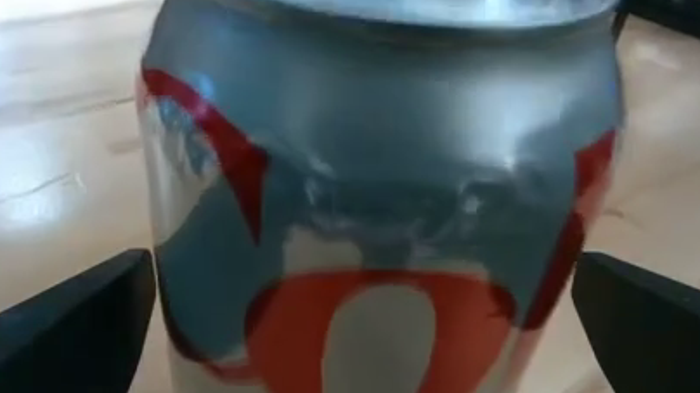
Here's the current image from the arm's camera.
Q: Work out which of point (130,244) and point (350,309) is closer to the camera.
A: point (350,309)
Q: Which of these two is further from the camera: point (671,9), point (18,163)?
A: point (671,9)
Q: I want to know how far point (14,120) is from the camera. I need it in inches. Leave out the unit.
A: 9.7
Q: Give me the direct distance from point (130,244) to point (73,32). I need it in inches. Leave out the unit.
A: 7.9
Q: Which is closer: point (246,115), point (73,32)?
A: point (246,115)
Q: What's the distance between point (671,9) and point (246,115)? I need it in inches. Leave out the unit.
A: 19.4
Q: How far apart, point to point, are point (350,309) and point (14,120)? I need it in inches. Leave out the unit.
A: 9.4
